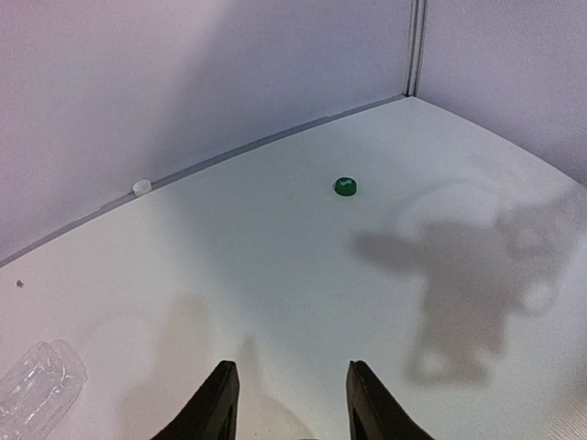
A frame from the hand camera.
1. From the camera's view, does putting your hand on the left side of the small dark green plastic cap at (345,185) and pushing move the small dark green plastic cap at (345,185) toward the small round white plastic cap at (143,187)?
No
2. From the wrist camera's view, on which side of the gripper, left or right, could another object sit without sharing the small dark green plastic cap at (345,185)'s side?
Left
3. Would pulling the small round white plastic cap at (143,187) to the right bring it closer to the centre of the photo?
Yes
